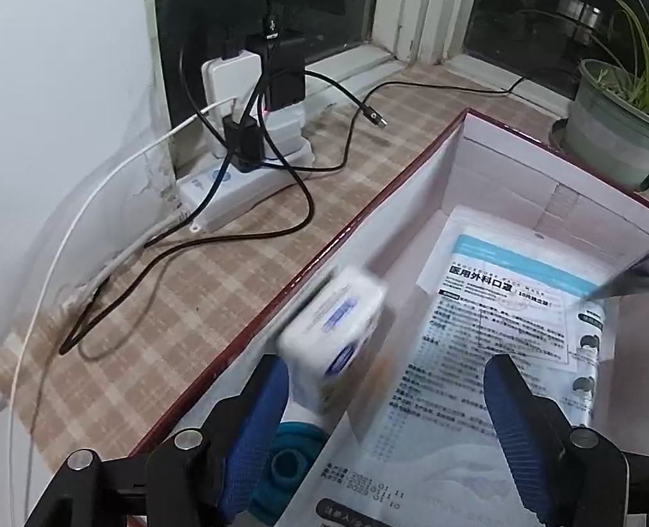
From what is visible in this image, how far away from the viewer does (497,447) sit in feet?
0.46

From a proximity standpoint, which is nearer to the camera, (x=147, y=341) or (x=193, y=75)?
(x=147, y=341)

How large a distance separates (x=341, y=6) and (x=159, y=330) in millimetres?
440

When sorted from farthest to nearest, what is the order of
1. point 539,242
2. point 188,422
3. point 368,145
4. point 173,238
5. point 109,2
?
point 368,145, point 173,238, point 539,242, point 109,2, point 188,422

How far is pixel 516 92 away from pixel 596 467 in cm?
58.0

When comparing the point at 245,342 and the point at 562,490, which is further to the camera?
the point at 245,342

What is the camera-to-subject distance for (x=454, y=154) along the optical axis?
0.28m

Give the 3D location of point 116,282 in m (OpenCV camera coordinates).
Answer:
(-0.161, 0.015, 0.273)

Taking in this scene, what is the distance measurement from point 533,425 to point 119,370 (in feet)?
0.80

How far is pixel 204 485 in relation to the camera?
0.222 feet

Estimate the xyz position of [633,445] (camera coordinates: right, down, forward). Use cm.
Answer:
(14.6, 9.2, 13.3)

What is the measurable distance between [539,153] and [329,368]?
0.20 meters

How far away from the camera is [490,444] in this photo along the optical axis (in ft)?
0.47

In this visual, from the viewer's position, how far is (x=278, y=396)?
10.8 centimetres

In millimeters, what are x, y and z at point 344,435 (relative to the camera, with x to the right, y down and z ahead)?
(7, 72, 154)

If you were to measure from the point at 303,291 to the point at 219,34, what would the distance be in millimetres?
286

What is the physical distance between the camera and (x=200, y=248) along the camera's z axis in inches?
11.73

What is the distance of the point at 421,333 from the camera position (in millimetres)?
184

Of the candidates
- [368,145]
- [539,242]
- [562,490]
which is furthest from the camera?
[368,145]

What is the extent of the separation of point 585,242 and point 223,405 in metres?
0.28

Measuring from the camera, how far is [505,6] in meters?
0.45

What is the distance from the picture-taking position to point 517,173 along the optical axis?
26.0 cm

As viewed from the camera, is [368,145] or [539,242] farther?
[368,145]
